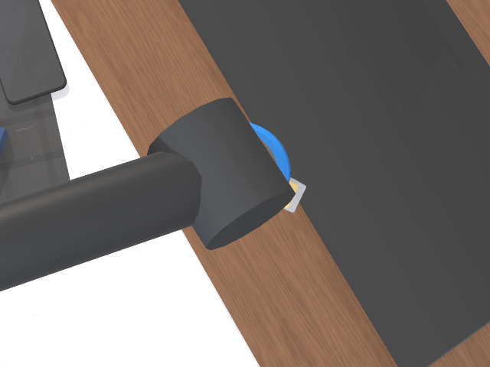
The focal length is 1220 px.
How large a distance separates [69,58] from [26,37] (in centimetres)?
5.6

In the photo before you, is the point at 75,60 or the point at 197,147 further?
the point at 75,60

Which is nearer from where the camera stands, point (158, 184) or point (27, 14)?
point (158, 184)

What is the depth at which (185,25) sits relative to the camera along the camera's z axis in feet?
7.077

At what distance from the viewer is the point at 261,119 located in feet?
6.602

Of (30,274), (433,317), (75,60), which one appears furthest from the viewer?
(433,317)

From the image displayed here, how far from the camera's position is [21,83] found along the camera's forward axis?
140.9 centimetres

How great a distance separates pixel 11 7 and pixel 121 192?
0.689 metres

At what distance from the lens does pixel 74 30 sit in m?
2.151

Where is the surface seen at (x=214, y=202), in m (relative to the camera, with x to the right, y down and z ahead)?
(-0.020, 0.013, 0.821)

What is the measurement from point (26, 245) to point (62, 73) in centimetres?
65.5

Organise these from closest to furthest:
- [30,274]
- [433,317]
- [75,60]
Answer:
[30,274], [75,60], [433,317]

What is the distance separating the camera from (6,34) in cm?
142.5

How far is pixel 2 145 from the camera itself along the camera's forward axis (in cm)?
139.2

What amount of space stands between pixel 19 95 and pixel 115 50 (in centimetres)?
75.0

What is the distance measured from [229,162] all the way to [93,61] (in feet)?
4.440

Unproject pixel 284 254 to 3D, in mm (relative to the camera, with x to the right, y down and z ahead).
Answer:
(66, 121, 2051)

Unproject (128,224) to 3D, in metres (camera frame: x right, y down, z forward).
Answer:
(-0.078, 0.027, 0.809)

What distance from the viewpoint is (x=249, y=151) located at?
831mm

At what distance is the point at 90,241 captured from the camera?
802 mm

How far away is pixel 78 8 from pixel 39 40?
2.477 feet

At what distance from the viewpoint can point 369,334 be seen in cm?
201.8
